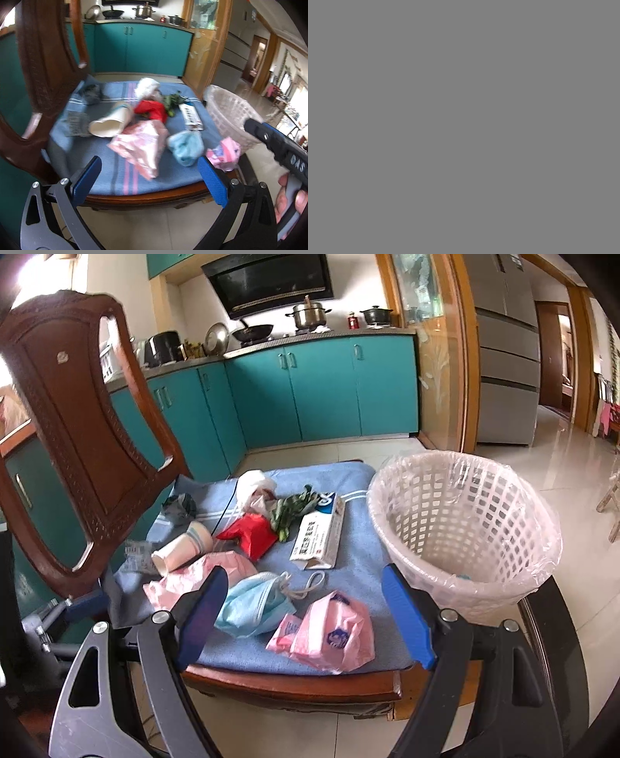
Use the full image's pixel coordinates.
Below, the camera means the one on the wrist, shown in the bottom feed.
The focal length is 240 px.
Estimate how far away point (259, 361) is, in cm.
132.6
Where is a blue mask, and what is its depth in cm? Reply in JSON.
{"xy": [252, 607], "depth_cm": 19.3}
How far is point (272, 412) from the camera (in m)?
1.538
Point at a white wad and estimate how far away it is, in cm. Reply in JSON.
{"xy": [252, 485], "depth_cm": 35.4}
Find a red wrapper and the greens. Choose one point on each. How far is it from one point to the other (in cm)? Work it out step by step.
Red wrapper: at (252, 536), depth ≈ 30.9 cm
Greens: at (291, 510), depth ≈ 33.8 cm
Gap across the image ≈ 6.1 cm
Depth gap = 33.8 - 30.9 = 2.9 cm
Total distance = sqrt(gap across the image^2 + depth gap^2) = sqrt(6.1^2 + 2.9^2) = 6.8 cm
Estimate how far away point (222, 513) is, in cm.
41.8
